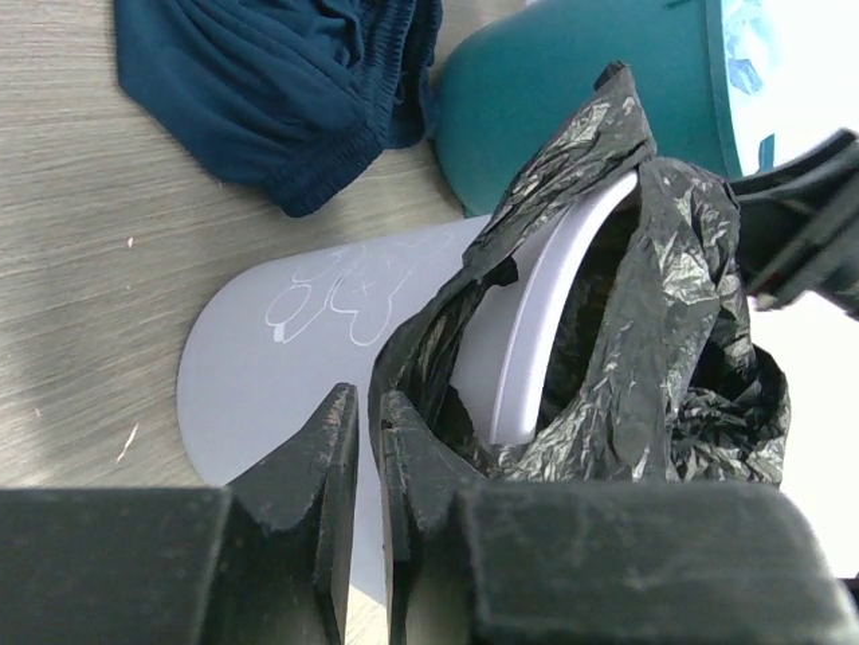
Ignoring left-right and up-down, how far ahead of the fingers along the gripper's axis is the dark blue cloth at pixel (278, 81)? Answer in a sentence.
In the gripper's forward direction, the gap from the tips to the dark blue cloth measures 28.0 centimetres.
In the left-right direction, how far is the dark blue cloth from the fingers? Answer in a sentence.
Measured sideways from the fingers, the position of the dark blue cloth is 6.0 centimetres left.
